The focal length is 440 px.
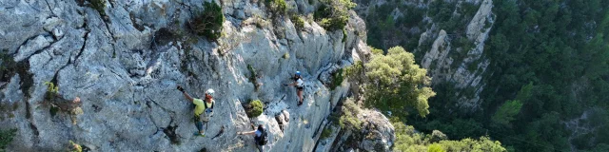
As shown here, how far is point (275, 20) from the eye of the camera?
883 inches

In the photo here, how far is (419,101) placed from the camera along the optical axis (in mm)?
31031

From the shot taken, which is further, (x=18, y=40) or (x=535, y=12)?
(x=535, y=12)

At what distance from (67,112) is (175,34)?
4799 millimetres

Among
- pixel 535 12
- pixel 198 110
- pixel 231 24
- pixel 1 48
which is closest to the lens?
pixel 1 48

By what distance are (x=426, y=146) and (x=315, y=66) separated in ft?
81.9

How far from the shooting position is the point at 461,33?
64.6 m

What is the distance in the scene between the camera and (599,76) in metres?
67.6

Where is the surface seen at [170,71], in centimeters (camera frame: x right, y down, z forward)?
(-495, -16, 1616)

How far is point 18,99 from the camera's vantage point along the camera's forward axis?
1297cm

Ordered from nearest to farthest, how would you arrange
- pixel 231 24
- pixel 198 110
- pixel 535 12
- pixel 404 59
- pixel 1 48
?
pixel 1 48, pixel 198 110, pixel 231 24, pixel 404 59, pixel 535 12

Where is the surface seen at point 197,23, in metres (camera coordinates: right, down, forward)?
(-4.32, -2.13, 17.59)

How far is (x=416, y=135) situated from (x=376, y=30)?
26.3 m

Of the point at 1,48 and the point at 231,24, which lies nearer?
the point at 1,48

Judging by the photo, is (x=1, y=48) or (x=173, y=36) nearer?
(x=1, y=48)

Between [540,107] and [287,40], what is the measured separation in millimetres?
54762

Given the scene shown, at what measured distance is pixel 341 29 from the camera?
28.0 meters

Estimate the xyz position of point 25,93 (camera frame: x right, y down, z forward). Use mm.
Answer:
(-8357, 527, 13055)

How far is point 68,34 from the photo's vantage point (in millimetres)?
14148

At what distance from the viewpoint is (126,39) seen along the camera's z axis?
15.4 m

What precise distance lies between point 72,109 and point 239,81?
6901 millimetres

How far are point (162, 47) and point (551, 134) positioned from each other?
61416 mm

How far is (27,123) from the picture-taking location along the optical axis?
13164 millimetres
